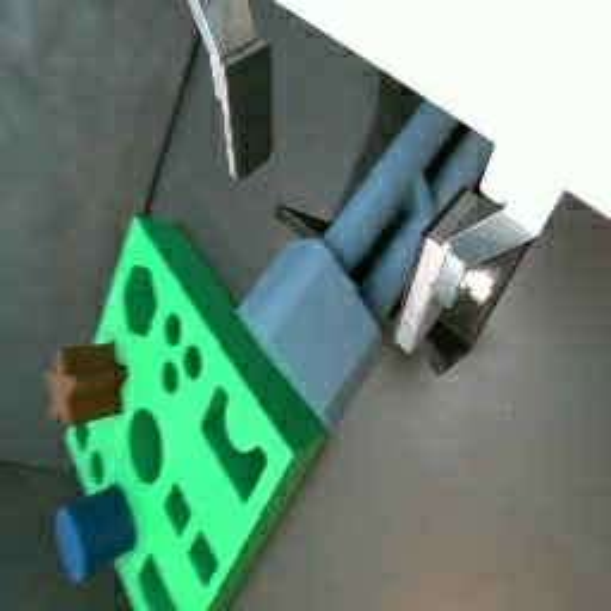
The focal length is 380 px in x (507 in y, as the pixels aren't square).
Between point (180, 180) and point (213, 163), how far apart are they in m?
0.050

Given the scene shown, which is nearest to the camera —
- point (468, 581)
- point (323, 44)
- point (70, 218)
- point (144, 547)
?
point (468, 581)

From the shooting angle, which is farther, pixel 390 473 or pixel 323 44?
pixel 323 44

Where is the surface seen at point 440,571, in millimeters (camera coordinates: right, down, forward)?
(97, 135, 252)

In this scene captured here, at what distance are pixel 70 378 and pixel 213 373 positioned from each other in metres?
0.135

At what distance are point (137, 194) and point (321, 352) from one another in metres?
0.322

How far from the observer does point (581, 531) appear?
0.210 m

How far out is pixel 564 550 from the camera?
214 millimetres

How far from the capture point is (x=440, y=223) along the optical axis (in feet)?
0.367

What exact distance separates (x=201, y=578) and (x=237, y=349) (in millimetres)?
149

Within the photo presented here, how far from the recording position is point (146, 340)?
0.345 metres

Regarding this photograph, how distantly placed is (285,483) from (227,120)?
202 mm

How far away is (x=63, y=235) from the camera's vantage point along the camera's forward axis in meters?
0.409

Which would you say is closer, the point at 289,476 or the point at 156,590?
the point at 289,476

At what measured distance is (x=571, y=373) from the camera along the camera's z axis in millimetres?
211

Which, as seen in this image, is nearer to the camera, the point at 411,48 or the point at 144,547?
the point at 411,48

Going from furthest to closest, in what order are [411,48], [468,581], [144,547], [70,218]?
[70,218] → [144,547] → [468,581] → [411,48]

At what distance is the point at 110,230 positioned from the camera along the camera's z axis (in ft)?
1.365

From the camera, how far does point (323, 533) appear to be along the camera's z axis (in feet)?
0.991

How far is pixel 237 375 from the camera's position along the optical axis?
0.932 ft

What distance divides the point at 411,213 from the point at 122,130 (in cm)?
31.7

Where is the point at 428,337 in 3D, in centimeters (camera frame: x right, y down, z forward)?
(6.8, 1.2, 19.5)

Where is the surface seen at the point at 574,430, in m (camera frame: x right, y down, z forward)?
(0.157, 0.052, 0.210)
